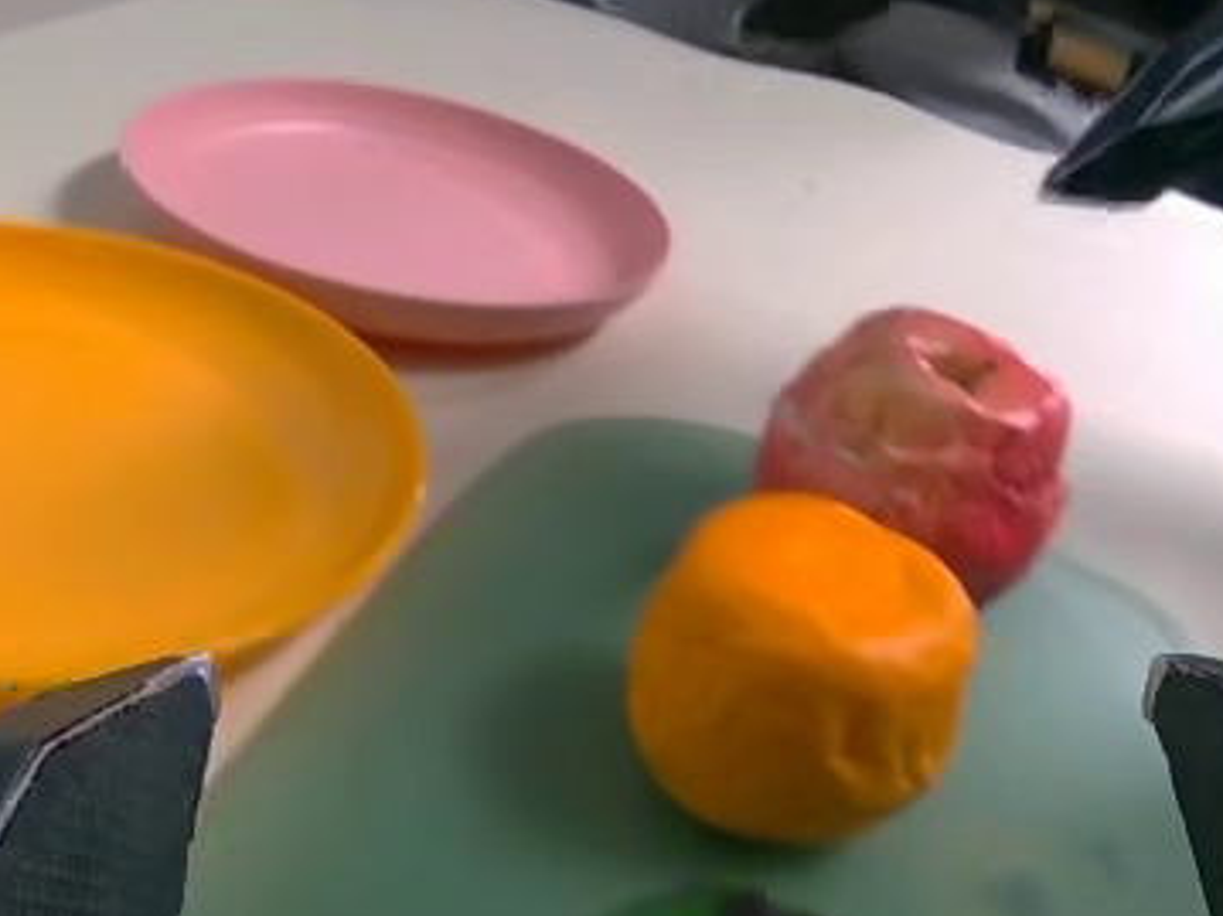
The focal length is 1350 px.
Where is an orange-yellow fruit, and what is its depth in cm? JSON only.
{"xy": [809, 648], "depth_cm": 24.9}
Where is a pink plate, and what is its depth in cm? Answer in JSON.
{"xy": [420, 216], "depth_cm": 50.8}
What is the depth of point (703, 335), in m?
0.484
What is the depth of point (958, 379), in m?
0.327
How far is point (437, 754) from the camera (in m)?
0.280
